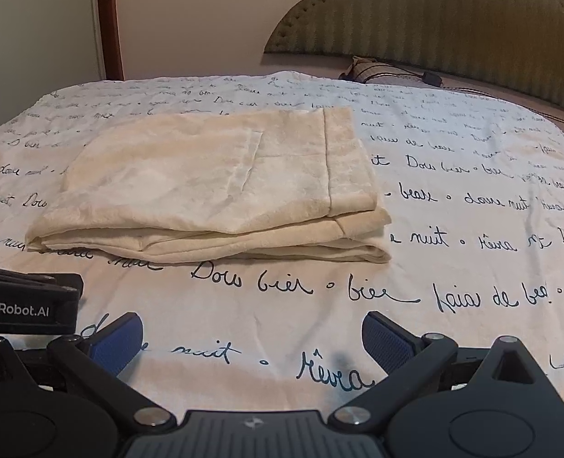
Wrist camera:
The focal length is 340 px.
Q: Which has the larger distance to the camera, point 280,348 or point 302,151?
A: point 302,151
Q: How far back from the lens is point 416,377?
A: about 71 mm
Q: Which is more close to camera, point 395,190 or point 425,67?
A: point 395,190
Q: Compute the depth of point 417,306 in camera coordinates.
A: about 206 mm
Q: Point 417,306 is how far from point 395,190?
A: about 149 mm
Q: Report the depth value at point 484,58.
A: about 1249 mm
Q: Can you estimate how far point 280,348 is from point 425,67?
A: about 1549 mm
